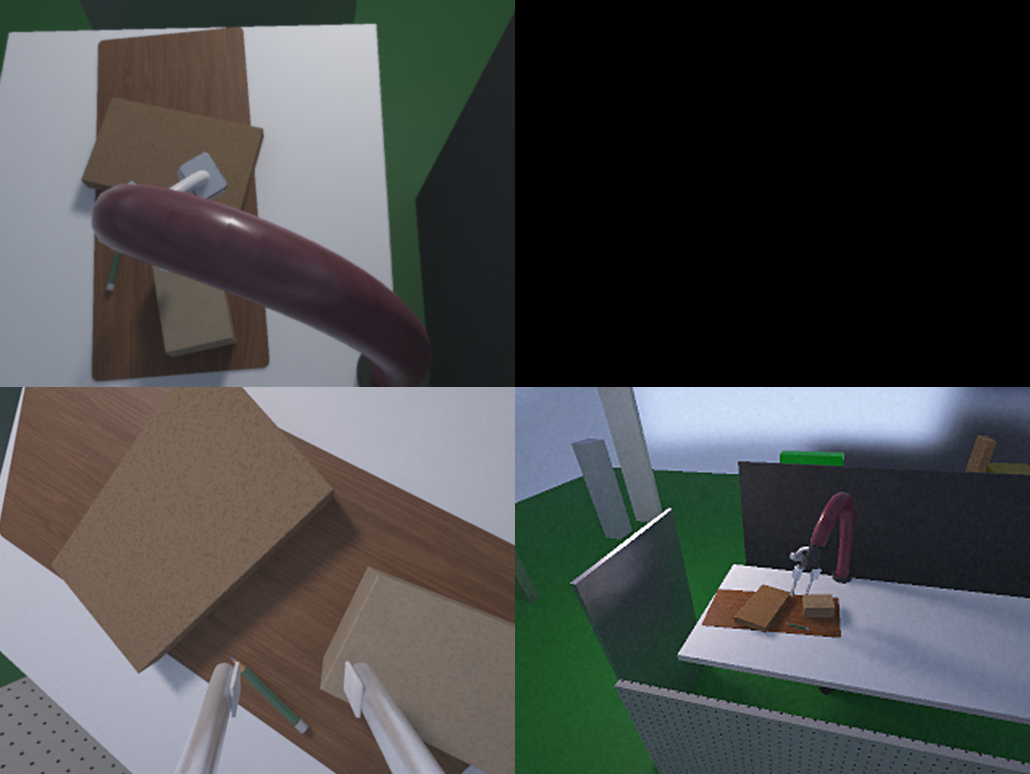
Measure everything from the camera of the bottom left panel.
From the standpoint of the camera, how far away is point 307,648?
0.212 m

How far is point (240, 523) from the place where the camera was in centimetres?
18.2

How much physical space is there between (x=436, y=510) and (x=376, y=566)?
0.176ft

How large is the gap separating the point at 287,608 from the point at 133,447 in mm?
177

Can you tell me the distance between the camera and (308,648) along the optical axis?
0.211m

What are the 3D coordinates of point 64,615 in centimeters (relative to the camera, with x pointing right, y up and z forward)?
(-22.2, -4.1, 29.6)

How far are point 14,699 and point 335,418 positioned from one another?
0.708 m

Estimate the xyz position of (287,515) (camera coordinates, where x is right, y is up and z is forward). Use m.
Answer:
(0.021, 0.044, 0.171)

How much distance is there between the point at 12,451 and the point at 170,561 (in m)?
0.238

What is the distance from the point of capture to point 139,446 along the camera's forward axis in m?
0.197

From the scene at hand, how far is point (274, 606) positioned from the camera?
215 millimetres

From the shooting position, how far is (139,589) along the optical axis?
0.218 meters

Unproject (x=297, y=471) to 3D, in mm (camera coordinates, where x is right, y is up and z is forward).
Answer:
(26, 72, 165)

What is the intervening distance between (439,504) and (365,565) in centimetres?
6.3

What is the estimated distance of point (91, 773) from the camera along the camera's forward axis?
46.3 cm

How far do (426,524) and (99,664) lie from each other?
1.151 ft

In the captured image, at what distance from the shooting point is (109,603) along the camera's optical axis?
0.231m

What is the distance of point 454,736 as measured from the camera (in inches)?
5.56
